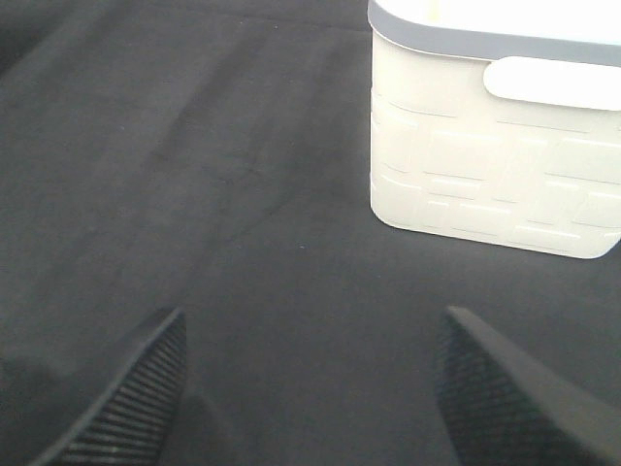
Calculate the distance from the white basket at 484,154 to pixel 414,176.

5.6 centimetres

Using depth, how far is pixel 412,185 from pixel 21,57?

55.5 centimetres

